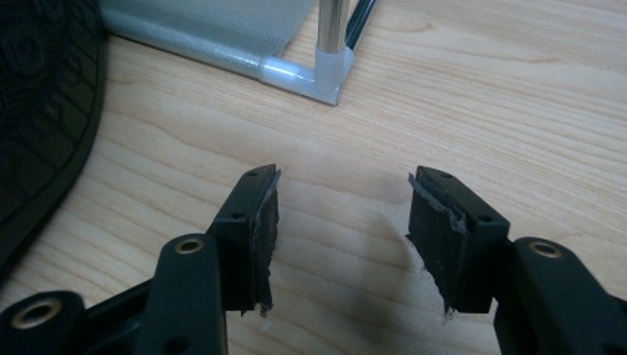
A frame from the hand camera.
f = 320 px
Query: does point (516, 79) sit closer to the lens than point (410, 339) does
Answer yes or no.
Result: No.
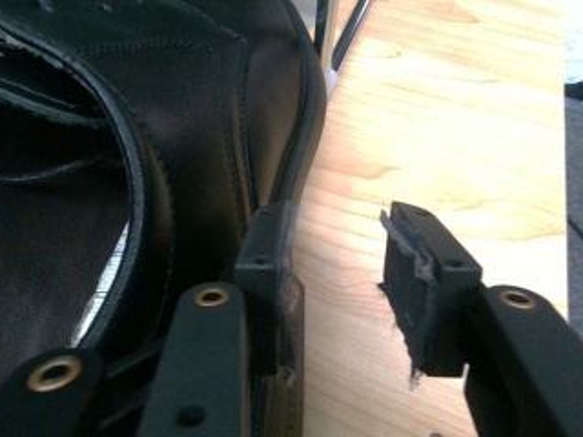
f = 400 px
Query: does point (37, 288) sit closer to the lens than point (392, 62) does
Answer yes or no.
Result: Yes.
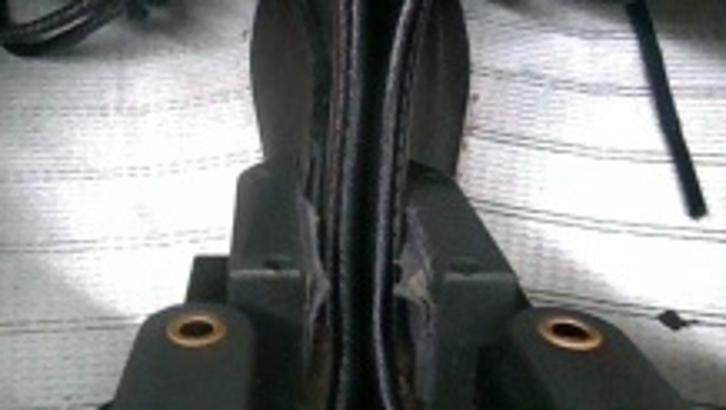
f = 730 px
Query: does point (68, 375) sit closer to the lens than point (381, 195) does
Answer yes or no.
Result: No.
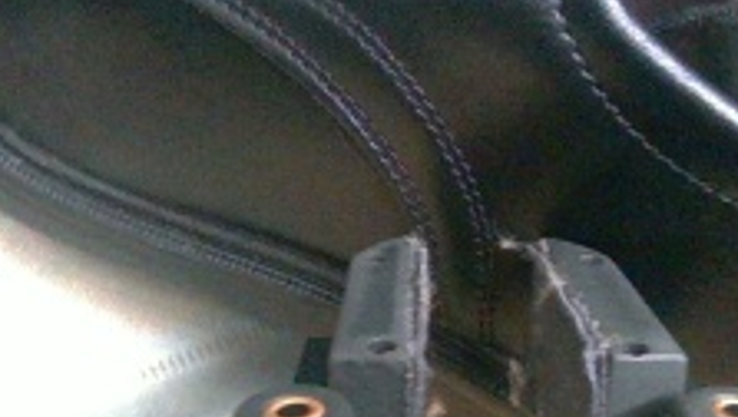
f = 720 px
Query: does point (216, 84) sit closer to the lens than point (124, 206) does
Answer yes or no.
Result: Yes.
